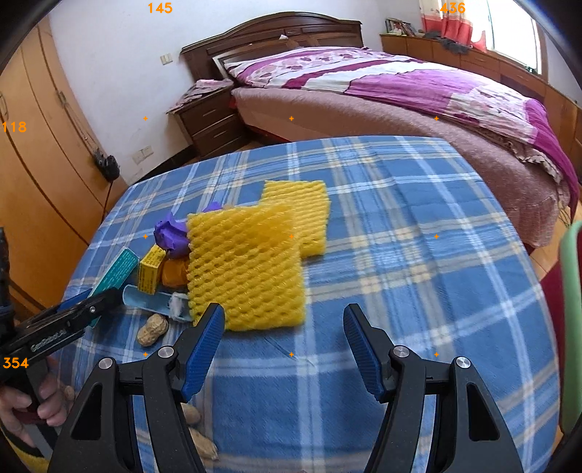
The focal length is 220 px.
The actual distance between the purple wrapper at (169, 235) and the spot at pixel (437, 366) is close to 176 mm.
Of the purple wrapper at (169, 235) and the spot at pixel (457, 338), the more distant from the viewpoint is the purple wrapper at (169, 235).
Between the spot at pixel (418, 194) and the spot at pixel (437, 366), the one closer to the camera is the spot at pixel (437, 366).
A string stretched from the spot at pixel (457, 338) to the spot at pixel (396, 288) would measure 56 mm.
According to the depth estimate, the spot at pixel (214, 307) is 111 mm from the camera.
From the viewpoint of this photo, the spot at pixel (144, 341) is 139 mm away.
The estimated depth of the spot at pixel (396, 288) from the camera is 135 mm.
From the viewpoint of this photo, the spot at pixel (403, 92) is 543 mm away.
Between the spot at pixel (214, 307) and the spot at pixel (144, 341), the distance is 88 mm.
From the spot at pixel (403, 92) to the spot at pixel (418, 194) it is 655 mm.
